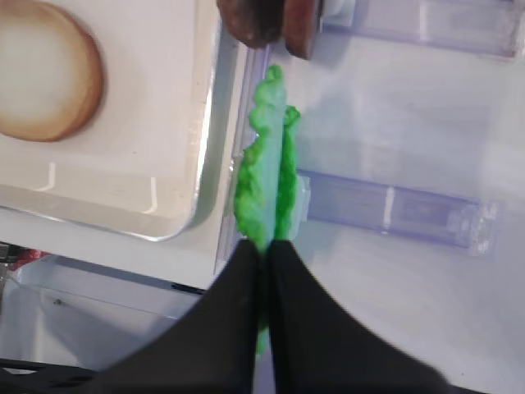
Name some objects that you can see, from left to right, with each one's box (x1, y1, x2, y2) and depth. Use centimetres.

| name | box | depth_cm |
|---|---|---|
| white tray | [0, 0, 220, 241] | 29.4 |
| clear plastic holder | [299, 171, 499, 255] | 27.1 |
| clear plastic holder | [322, 0, 523, 57] | 25.1 |

